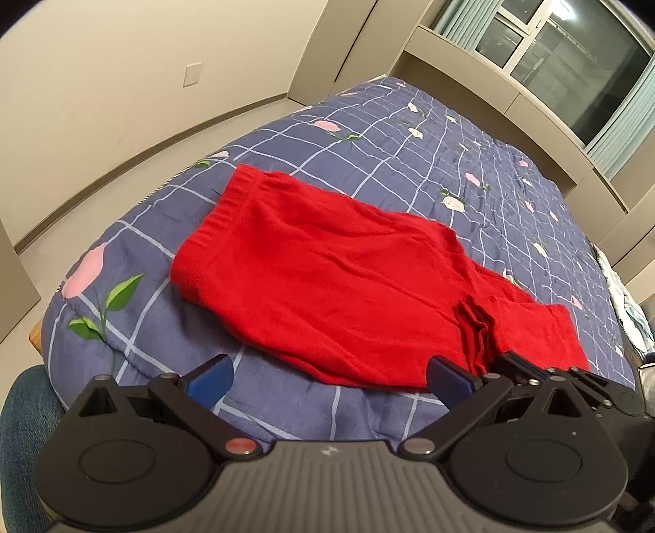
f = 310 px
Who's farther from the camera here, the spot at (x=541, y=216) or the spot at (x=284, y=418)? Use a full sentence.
Comparing the spot at (x=284, y=418) and the spot at (x=541, y=216), the more distant object is the spot at (x=541, y=216).

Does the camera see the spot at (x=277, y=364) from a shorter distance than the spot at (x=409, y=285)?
yes

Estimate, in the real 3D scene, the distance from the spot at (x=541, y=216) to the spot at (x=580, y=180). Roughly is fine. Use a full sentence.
The spot at (x=541, y=216) and the spot at (x=580, y=180) sit about 1216mm from each other.

